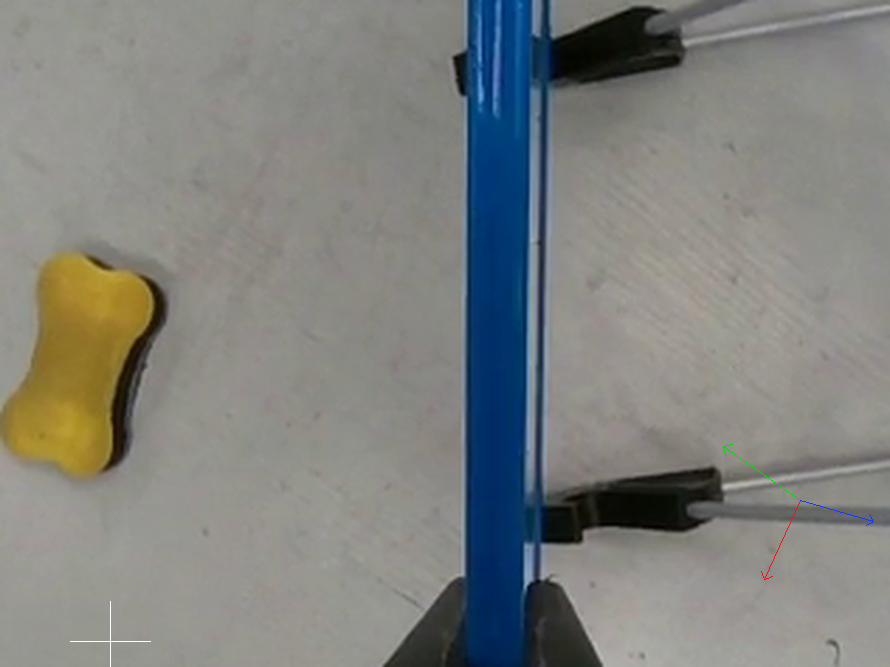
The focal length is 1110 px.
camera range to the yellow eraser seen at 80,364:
36.9 cm
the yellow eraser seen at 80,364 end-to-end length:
7.1 cm
